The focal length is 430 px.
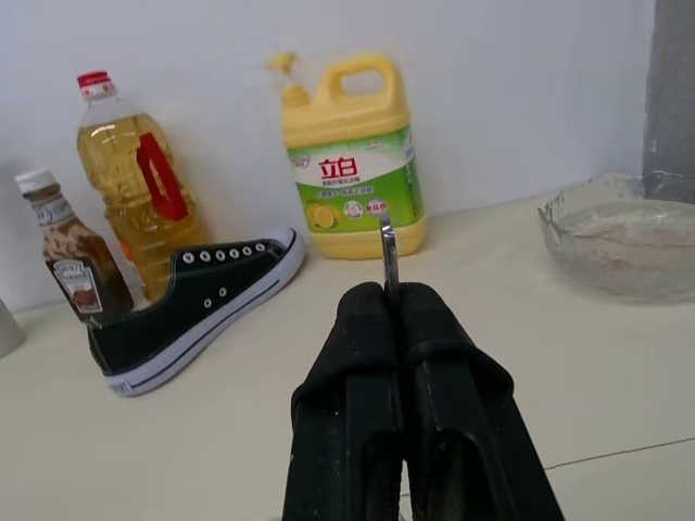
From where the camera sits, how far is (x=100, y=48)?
1.628ft

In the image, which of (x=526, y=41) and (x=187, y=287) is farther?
(x=526, y=41)

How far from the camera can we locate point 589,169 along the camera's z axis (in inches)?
22.77

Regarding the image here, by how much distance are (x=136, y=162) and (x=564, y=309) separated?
455 mm

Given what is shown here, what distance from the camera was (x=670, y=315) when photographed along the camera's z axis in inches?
12.79

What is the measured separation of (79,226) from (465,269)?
0.440 m

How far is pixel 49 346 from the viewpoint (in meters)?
0.503

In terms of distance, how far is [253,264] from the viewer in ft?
1.562

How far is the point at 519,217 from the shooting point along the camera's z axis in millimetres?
540

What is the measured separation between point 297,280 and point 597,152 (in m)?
0.435

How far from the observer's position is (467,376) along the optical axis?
0.063 meters

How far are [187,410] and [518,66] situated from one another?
0.526 meters

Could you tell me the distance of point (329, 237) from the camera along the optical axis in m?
0.514

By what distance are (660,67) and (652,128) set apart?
75 millimetres

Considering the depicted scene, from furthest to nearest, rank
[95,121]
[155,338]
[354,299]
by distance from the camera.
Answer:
1. [95,121]
2. [155,338]
3. [354,299]

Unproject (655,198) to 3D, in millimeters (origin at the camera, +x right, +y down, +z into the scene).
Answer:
(312, -62, 423)

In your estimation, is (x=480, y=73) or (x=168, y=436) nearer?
(x=168, y=436)

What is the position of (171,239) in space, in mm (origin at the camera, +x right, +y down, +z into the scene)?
(-201, -24, 500)

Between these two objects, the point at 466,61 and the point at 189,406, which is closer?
the point at 189,406

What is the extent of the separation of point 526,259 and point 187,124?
430mm

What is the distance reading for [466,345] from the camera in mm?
66

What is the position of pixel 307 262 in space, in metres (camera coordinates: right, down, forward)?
(-0.045, 0.003, 0.554)

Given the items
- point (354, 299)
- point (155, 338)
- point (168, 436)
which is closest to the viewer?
point (354, 299)
